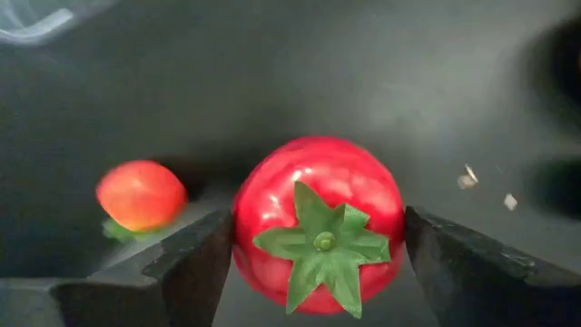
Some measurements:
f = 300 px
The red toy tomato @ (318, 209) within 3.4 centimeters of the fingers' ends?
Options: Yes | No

Yes

